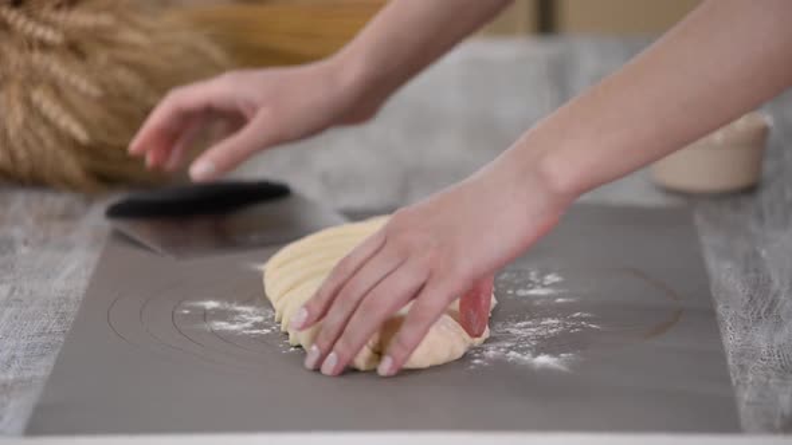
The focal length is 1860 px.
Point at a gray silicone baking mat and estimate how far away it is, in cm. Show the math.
Position in the image: (533, 367)
Edges: (55, 367), (716, 330)
Span in pixels = √((716 - 55)² + (367 - 330)²) = 662 px
Actual span ≈ 37.6 cm
Distance = focal length × actual span / span in pixels = 1860 × 37.6 / 662 = 105.6 cm
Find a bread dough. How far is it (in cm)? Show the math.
Position in the image: (313, 271)
Edges: (273, 258), (463, 354)
Span in pixels = √((463 - 273)² + (354 - 258)²) = 213 px
Actual span ≈ 12.9 cm
Distance = focal length × actual span / span in pixels = 1860 × 12.9 / 213 = 112.6 cm
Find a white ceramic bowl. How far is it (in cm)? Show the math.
Position in the image: (717, 158)
Edges: (658, 184), (767, 137)
Span in pixels = √((767 - 658)² + (184 - 137)²) = 119 px
Actual span ≈ 8.6 cm
Distance = focal length × actual span / span in pixels = 1860 × 8.6 / 119 = 134.4 cm
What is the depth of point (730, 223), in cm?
129.6
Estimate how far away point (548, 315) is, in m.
1.12
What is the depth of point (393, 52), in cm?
128.7
